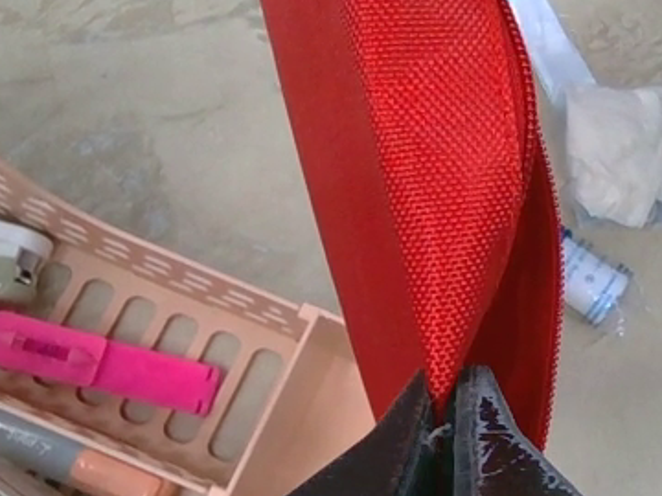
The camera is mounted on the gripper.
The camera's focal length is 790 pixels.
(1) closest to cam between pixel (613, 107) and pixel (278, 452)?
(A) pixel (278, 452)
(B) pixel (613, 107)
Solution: A
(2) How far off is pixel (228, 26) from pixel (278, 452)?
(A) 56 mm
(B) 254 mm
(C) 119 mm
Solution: B
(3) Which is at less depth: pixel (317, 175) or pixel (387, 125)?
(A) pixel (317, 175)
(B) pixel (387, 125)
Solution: B
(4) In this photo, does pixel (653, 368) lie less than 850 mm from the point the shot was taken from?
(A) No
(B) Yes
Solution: B
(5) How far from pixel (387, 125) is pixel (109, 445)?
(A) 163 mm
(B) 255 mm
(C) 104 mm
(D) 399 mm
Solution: B
